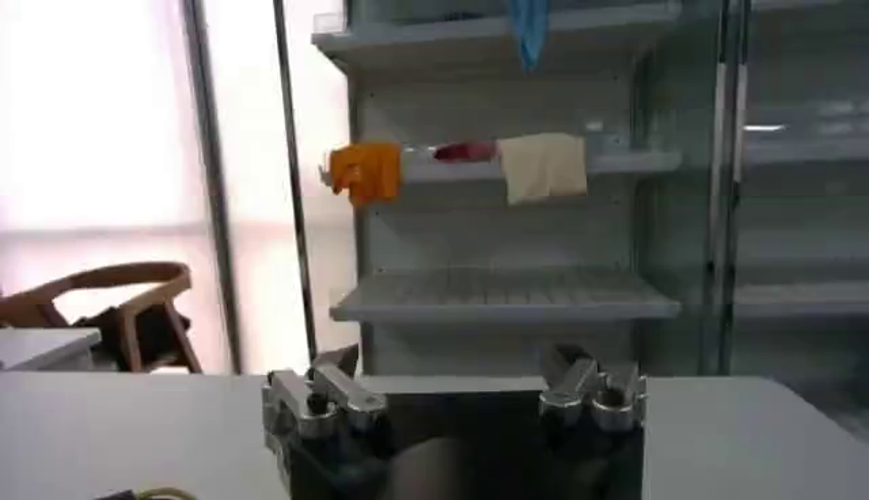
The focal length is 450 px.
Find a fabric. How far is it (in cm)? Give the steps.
Pixel: (545, 156)
Endpoints: (504, 172), (584, 160)
Size in pixels = √((584 − 504)² + (172 − 160)²) = 81 px
Physical size ≈ 19.2 cm
Distance from the camera = focal length × physical size ÷ size in pixels = 450 × 19.2 ÷ 81 = 106.7 cm
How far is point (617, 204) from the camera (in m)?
1.448
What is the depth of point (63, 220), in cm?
204.2
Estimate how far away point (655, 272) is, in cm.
134.5
